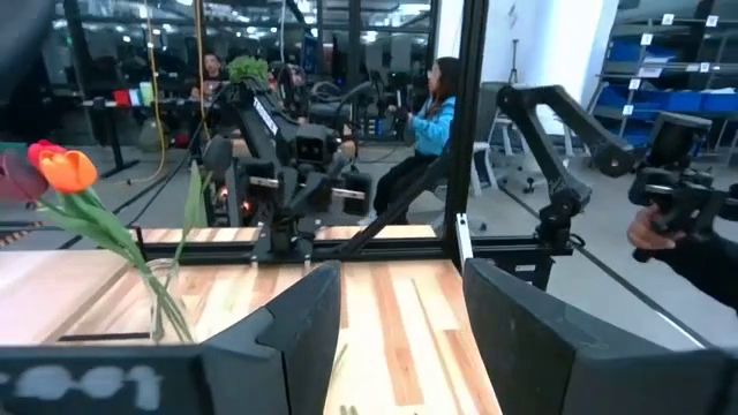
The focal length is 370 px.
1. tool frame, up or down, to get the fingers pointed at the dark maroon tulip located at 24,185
The gripper should go down.
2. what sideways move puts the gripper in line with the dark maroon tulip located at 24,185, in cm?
Probably 32.5 centimeters to the left.
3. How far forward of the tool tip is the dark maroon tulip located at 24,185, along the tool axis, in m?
Approx. 0.225 meters.
